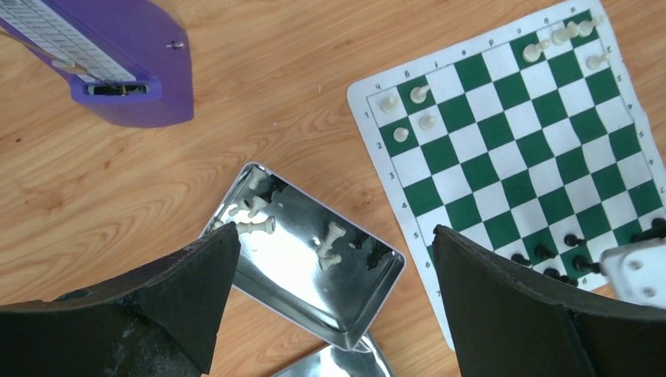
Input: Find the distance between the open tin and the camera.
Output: 38.1cm.
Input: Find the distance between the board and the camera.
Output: 40.0cm.
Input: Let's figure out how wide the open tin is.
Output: 12.1cm.
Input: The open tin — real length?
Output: 20.4cm.
